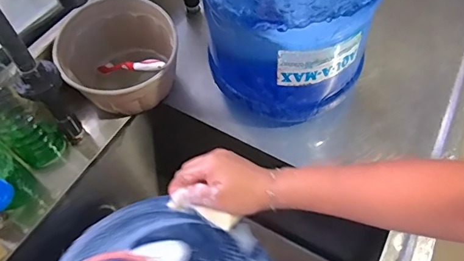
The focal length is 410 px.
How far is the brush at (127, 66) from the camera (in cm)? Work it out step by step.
Edge pixels: (98, 67), (165, 65)
Actual size parallel to the image plane ≈ 10.2 cm
Size in the image = sqrt((165 - 98)^2 + (67 - 65)^2) = 67 px
Distance = focal length * actual size / size in the image = 410 * 10.2 / 67 = 62.4 cm
